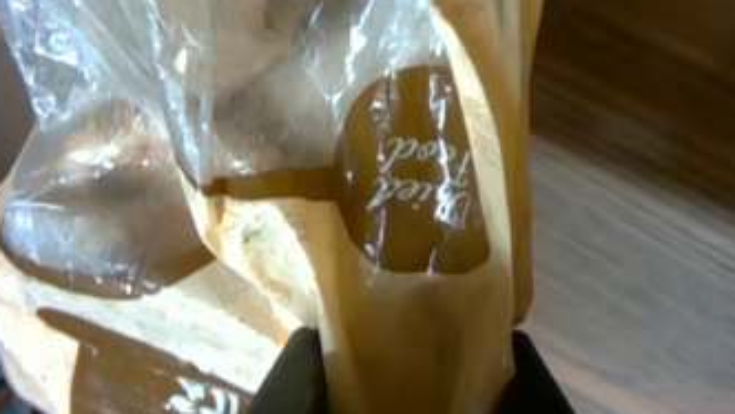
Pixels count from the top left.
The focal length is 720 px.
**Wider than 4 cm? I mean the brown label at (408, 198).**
No.

